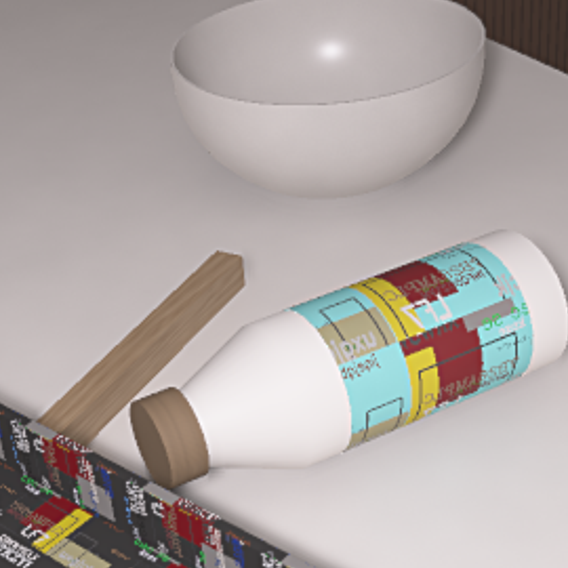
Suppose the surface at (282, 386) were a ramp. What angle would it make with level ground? About 50 deg.
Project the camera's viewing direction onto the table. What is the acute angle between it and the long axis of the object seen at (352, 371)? About 62 deg.
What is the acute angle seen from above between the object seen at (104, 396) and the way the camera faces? About 30 deg.
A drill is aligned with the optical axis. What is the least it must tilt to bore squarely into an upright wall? About 32 deg.
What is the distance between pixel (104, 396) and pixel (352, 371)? About 9.6 centimeters.
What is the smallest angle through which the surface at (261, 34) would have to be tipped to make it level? About 81 deg.
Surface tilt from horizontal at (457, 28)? About 86 deg.
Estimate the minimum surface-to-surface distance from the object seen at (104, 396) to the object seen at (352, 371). About 2.9 centimeters.
